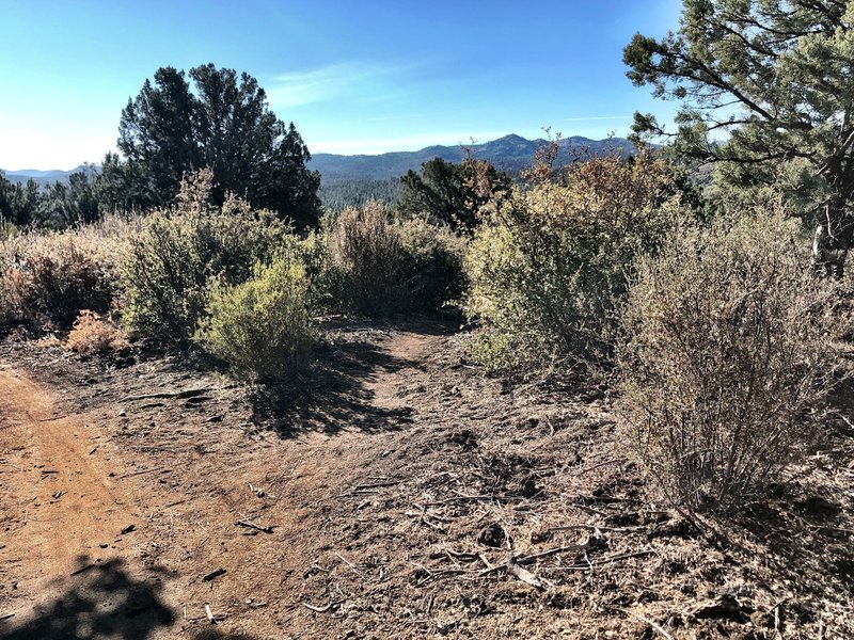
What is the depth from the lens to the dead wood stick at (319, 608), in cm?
257.5
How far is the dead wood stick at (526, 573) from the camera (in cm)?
243.6
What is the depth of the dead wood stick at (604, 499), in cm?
285.4
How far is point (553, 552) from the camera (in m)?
2.529
